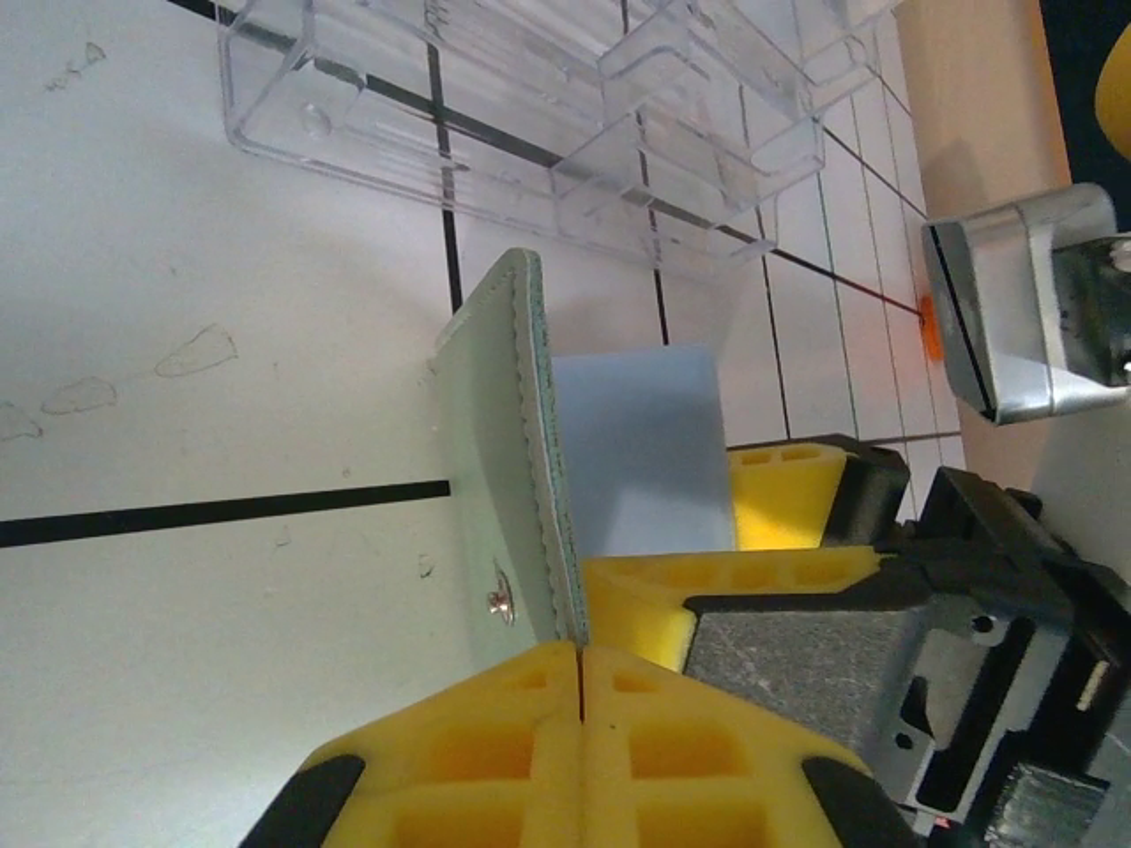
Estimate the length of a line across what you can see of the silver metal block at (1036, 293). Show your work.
Physical size: about 3.9 cm
Edges: (1020, 201), (1058, 413)
Size in pixels = sqrt((1058 - 1020)^2 + (413 - 201)^2) = 215 px
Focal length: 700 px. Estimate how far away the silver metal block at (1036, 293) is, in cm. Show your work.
Depth = focal length * physical size / size in pixels = 700 * 3.9 / 215 = 12.7 cm
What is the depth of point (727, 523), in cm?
18.7
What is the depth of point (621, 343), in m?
0.233
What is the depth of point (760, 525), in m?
0.189
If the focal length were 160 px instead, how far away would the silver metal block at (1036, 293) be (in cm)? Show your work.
Depth = focal length * physical size / size in pixels = 160 * 3.9 / 215 = 2.9 cm
